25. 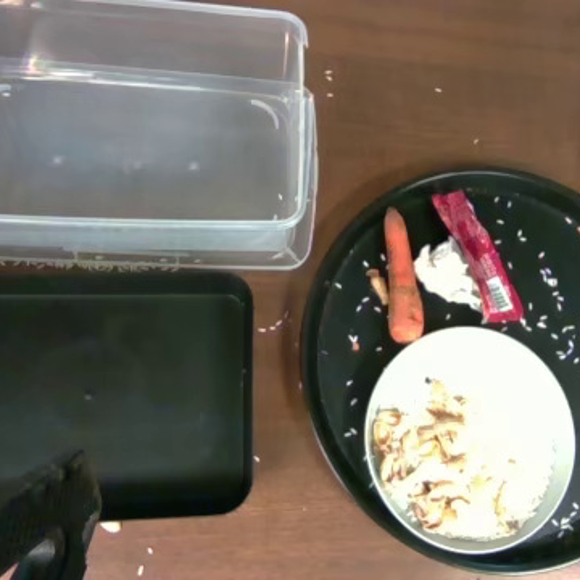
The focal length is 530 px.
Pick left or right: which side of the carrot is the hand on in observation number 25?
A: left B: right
A
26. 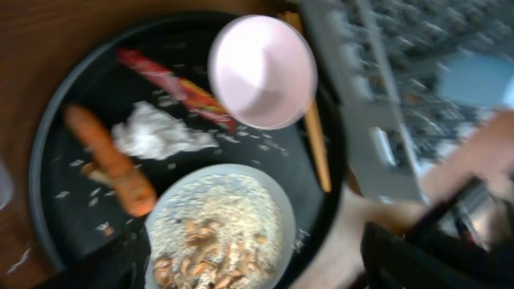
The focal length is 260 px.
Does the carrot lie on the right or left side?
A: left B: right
A
